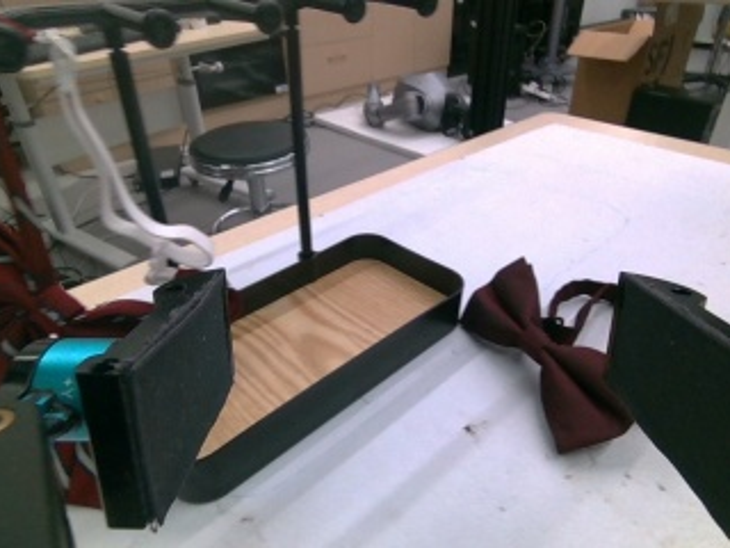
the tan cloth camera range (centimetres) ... Not in frame.
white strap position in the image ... x=108, y=160
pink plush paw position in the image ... No pink plush paw in this image.
